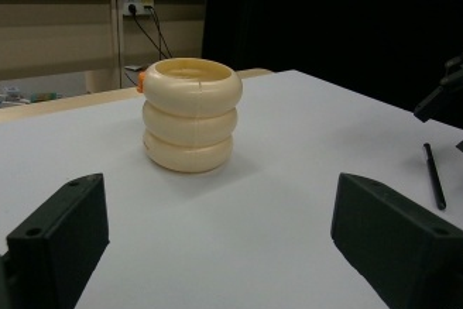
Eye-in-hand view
- Ignore everything else; how wide is the holder? (in centimeters) Leave out the unit.
= 9.6
- Need the closer of the holder and the brush to the camera.
= holder
- Please determine how far apart the holder located at (192, 117) and the brush located at (434, 175) are. (in centimeters) Leave out the unit.
= 29.8
